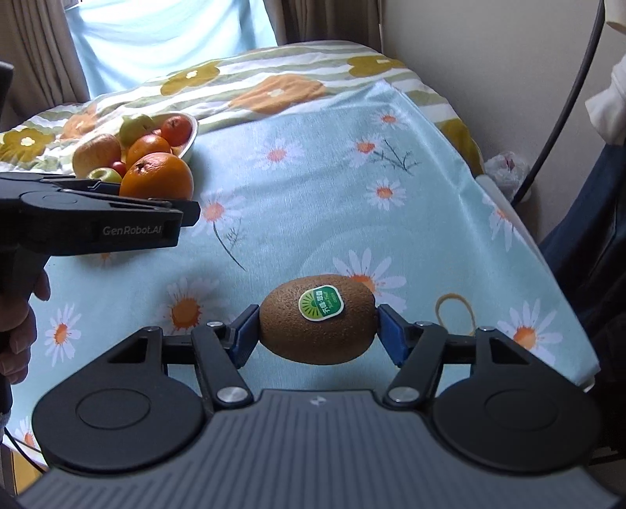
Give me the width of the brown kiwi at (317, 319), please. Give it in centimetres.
Approximately 5.2 centimetres
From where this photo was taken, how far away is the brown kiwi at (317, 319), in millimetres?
Approximately 121 millimetres
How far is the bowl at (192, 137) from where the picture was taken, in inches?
Approximately 11.7 inches
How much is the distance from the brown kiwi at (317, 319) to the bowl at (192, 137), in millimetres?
Approximately 272 millimetres
